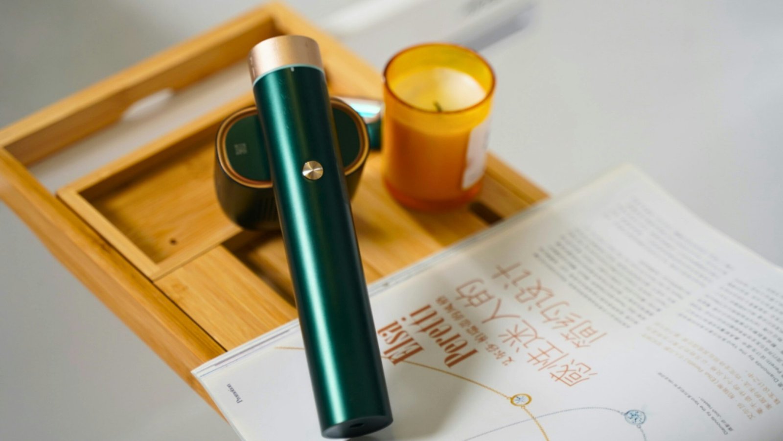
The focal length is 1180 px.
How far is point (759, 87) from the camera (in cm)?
93.1
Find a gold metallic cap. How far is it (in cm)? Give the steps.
Position in the image: (284, 54)
Opposite edges: (247, 61), (318, 49)
Size in pixels = √((318 - 247)² + (61 - 49)²) = 72 px
Physical size ≈ 4.0 cm
Depth = focal length × physical size / size in pixels = 1180 × 4.0 / 72 = 65.6 cm
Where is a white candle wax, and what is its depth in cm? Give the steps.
Position in the image: (439, 89)
Opposite edges: (391, 87), (485, 92)
Size in pixels = √((485 - 391)² + (92 - 87)²) = 94 px
Physical size ≈ 5.9 cm
Depth = focal length × physical size / size in pixels = 1180 × 5.9 / 94 = 74.1 cm
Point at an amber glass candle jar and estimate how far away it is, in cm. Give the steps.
Position in the image: (435, 126)
Opposite edges: (429, 208), (442, 44)
Size in pixels = √((442 - 429)² + (208 - 44)²) = 165 px
Physical size ≈ 10.3 cm
Depth = focal length × physical size / size in pixels = 1180 × 10.3 / 165 = 73.7 cm
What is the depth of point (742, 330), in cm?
67.5
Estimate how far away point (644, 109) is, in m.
0.91
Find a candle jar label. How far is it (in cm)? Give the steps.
Position in the image: (476, 154)
Opposite edges: (466, 189), (487, 116)
Size in pixels = √((487 - 466)² + (189 - 116)²) = 76 px
Physical size ≈ 4.7 cm
Depth = focal length × physical size / size in pixels = 1180 × 4.7 / 76 = 73.0 cm
